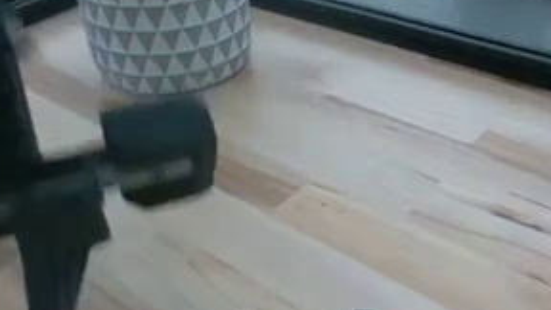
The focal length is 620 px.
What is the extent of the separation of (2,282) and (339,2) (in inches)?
15.25

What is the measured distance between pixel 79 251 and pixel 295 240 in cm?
13.6

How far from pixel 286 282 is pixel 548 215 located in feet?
0.500

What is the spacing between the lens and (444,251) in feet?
1.077

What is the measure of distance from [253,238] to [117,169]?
133 mm

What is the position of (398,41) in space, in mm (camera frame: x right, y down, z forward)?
(102, -93, 536)

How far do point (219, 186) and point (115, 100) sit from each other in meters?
0.147

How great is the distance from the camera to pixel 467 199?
363 mm

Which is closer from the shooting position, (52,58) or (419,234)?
(419,234)

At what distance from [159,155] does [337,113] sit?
9.46 inches

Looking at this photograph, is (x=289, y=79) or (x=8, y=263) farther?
(x=289, y=79)

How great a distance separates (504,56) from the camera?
481 millimetres

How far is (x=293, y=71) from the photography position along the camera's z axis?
50.9cm

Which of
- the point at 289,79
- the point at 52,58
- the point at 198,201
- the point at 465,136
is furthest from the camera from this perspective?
the point at 52,58

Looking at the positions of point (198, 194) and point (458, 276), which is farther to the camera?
point (458, 276)

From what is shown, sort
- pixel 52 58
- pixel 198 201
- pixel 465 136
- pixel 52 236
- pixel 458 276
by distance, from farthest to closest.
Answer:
1. pixel 52 58
2. pixel 465 136
3. pixel 198 201
4. pixel 458 276
5. pixel 52 236

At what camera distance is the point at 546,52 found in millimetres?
473

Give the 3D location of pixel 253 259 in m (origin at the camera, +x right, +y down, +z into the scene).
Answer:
(-0.012, 0.056, 0.329)

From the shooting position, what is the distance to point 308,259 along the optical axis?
0.327 metres

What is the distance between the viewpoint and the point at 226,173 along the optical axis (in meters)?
0.397

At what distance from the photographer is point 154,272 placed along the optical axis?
32.4 cm

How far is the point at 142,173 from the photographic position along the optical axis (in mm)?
235

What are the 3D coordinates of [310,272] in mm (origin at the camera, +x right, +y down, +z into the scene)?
(18, 61, 319)
